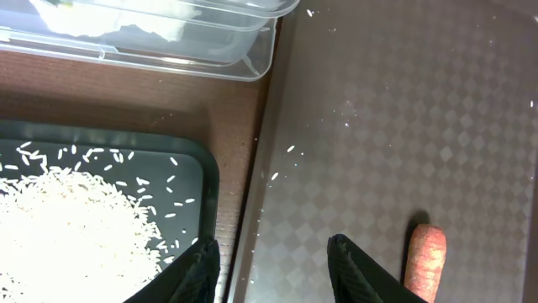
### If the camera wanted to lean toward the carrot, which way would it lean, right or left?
right

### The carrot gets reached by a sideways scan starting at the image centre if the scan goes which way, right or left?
right

